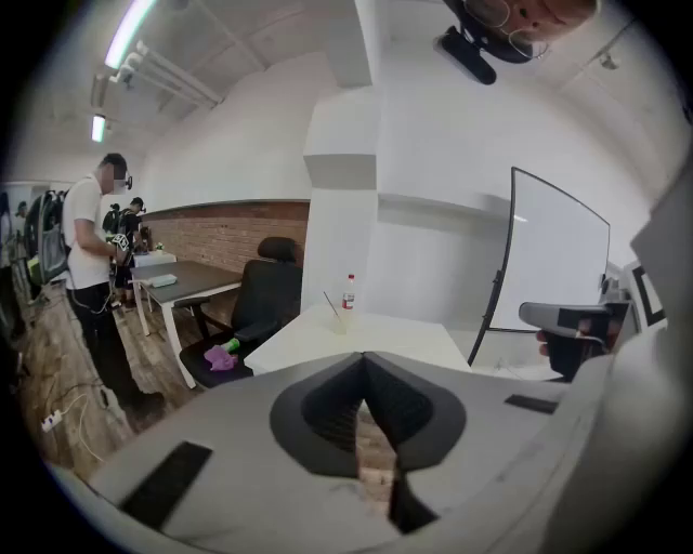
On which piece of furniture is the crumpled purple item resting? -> On the black office chair
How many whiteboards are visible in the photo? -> There is one whiteboard visible.
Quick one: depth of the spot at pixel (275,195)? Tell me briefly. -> The camera sees the spot at pixel (275,195) at a depth of 100.6 centimeters.
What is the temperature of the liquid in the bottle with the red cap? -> The temperature of the liquid cannot be determined from the photo.
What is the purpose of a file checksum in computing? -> A checksum is used to verify that a file has not been altered or corrupted.
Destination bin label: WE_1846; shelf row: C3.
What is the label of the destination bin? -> WE_1846
